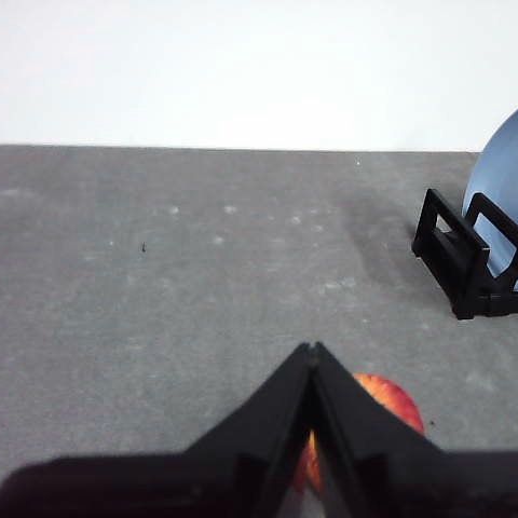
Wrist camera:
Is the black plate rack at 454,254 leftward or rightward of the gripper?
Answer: right
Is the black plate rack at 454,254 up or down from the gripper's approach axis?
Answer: down
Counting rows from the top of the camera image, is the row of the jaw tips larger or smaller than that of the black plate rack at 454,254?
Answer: larger
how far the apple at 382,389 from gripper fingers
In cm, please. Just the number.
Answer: 16.5
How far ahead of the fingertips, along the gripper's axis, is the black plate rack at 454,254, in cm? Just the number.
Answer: 34.2
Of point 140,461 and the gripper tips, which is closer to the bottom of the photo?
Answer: point 140,461
